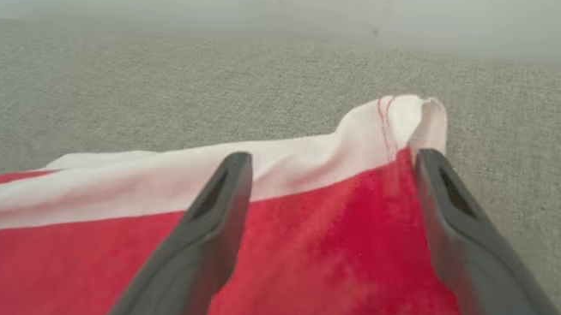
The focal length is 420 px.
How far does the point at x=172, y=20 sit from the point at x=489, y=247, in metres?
0.470 metres
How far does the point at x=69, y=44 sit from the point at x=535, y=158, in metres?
0.313 metres
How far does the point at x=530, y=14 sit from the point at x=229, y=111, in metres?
0.248 metres
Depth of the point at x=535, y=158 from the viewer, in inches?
5.2 inches
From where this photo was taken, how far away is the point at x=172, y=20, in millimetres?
485 millimetres
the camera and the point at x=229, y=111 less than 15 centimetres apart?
no
